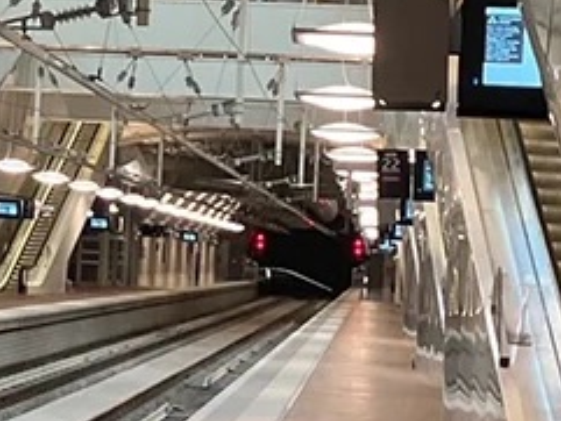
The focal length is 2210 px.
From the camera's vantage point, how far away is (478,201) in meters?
17.1

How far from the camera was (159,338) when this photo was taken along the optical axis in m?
48.2

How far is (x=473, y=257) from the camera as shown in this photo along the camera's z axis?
17.6m

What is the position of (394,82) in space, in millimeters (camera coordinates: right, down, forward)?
(616, -713, 12548)

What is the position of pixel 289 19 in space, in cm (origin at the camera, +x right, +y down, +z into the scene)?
(10, -267, 3130)

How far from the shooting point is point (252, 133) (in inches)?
2184

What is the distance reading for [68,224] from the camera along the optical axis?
52.0 metres

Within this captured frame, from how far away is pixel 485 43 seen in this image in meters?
12.2

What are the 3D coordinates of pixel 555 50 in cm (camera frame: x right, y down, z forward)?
(112, -67, 945)

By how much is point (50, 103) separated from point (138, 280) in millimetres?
31509

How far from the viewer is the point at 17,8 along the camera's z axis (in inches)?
1257

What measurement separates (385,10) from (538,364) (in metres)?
3.51

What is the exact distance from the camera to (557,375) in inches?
591

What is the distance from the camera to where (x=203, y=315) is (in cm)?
6723
